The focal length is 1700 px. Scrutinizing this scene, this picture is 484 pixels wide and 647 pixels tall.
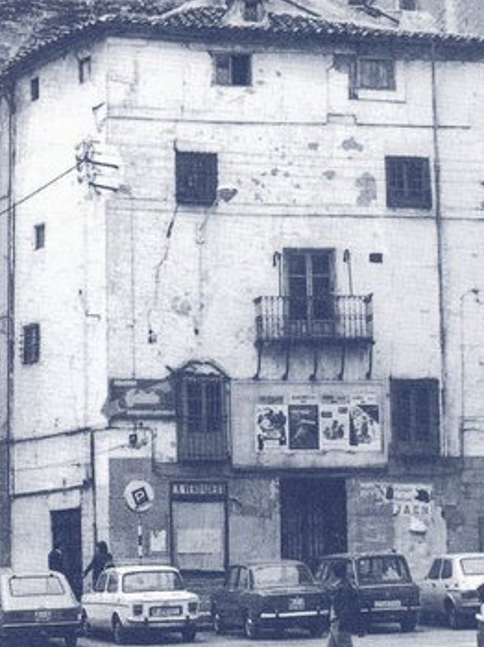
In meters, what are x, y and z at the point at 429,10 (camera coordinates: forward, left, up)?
(58.86, -6.49, 10.84)

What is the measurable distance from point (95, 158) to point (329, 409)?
300 inches

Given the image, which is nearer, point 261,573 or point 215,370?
point 261,573

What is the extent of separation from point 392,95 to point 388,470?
28.6 ft

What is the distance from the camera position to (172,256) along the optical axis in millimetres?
37767

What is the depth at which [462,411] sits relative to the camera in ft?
128

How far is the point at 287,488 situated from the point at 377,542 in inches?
91.9

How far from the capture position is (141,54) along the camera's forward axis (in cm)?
3842

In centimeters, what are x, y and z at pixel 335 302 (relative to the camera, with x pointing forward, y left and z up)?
(3823, -209, 48)

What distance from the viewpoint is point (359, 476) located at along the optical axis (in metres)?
38.2

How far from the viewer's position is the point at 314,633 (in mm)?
28963

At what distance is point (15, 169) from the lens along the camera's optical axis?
137 feet

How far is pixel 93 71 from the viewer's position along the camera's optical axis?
38691mm

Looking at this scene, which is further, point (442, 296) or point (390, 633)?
point (442, 296)

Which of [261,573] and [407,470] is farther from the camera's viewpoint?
[407,470]

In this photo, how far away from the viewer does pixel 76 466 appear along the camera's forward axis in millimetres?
37945

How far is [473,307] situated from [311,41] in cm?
720

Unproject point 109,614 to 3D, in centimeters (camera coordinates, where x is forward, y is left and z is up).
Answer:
(2934, 227, -499)

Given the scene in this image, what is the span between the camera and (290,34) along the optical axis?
1528 inches

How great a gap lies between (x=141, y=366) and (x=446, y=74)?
10.2 m

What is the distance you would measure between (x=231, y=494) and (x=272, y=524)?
1115mm
